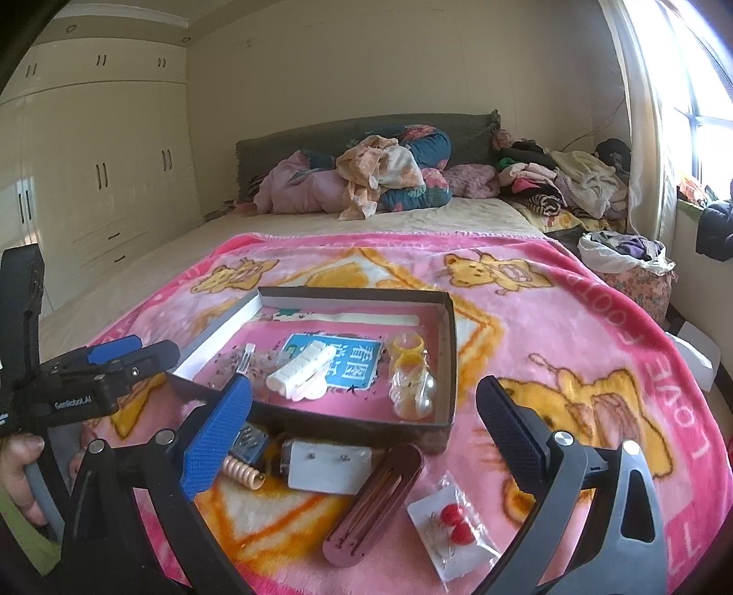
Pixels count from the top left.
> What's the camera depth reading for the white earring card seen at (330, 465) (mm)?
188 mm
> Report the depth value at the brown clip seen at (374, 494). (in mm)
165 mm
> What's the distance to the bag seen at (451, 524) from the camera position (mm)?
130 mm
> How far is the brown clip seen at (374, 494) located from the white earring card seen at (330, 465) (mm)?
42 mm
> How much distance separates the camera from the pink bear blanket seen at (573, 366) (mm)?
253 mm
